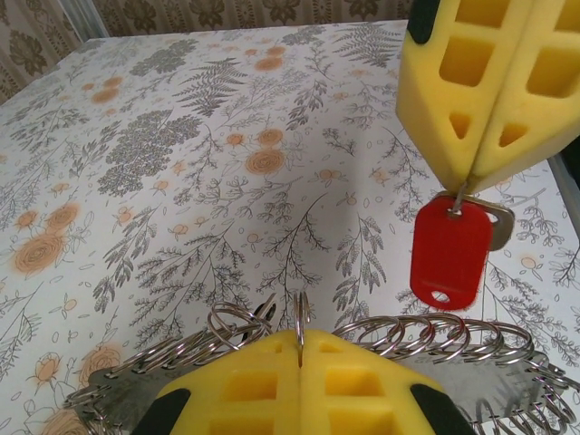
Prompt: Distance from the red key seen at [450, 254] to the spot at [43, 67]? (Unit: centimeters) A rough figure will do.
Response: 78cm

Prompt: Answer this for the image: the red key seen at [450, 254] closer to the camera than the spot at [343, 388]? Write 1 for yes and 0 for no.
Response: 0

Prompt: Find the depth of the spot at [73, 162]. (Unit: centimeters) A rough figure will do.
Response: 40cm

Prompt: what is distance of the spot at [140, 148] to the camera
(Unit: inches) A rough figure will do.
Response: 16in

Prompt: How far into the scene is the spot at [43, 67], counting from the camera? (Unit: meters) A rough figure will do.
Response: 0.63m

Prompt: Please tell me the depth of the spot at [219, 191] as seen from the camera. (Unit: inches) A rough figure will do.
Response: 13in

